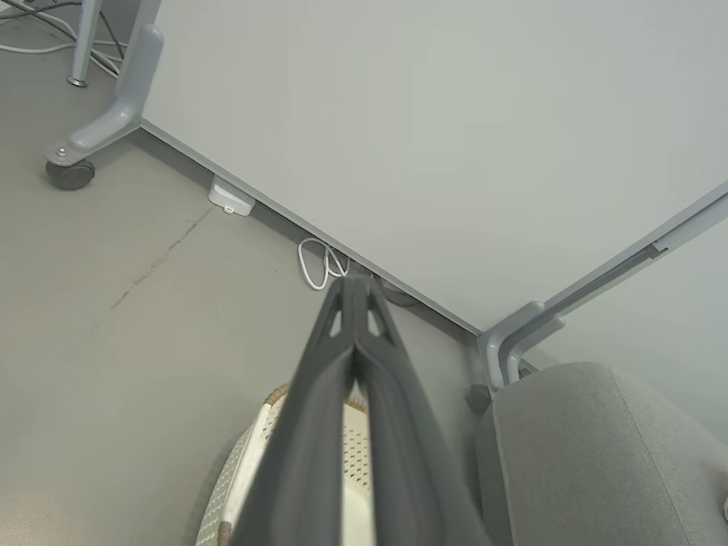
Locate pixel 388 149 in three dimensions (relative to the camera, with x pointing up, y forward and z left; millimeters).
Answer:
(229, 680, -47)

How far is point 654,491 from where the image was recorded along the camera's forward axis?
1.477 feet

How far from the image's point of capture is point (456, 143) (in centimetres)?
65.9

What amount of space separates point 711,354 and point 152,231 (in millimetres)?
1304

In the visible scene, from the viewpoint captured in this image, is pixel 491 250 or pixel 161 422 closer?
pixel 161 422

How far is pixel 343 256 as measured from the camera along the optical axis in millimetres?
926

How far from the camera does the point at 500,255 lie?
802mm

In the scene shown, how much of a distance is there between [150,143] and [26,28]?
1.310 ft

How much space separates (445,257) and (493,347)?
301mm

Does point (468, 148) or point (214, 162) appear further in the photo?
point (214, 162)

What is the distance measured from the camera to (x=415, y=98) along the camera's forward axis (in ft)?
2.028

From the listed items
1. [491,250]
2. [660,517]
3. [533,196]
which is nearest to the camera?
[660,517]

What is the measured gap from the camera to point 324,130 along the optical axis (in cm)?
67.1

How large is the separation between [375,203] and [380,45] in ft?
0.940

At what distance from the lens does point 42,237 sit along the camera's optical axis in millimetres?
526

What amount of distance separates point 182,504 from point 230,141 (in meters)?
0.595

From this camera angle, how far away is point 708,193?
0.666 meters

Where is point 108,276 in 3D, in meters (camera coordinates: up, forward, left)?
(-0.005, 0.553, 0.385)

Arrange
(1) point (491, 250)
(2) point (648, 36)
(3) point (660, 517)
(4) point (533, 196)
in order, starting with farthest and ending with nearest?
(1) point (491, 250), (4) point (533, 196), (2) point (648, 36), (3) point (660, 517)

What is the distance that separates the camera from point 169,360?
21.00 inches

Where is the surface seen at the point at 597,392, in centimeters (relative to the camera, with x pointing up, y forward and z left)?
(-19.0, 58.2, -37.2)

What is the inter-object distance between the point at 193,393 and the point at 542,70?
0.724 meters

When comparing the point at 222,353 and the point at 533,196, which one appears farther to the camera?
the point at 533,196
